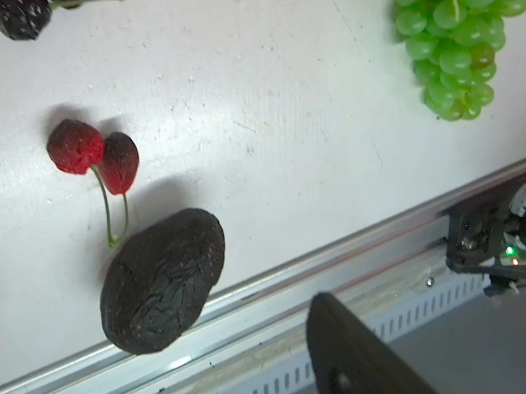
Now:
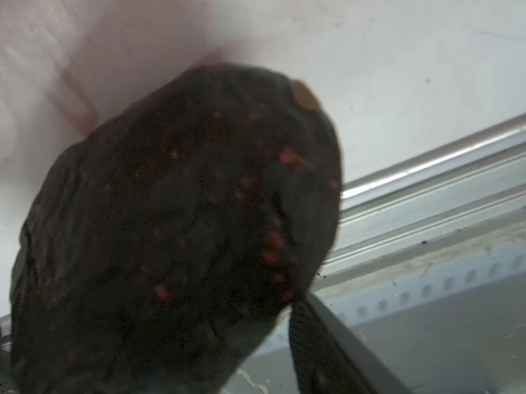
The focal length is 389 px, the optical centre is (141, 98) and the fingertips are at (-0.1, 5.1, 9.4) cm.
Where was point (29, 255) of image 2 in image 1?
[124, 272]
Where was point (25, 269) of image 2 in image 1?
[124, 275]
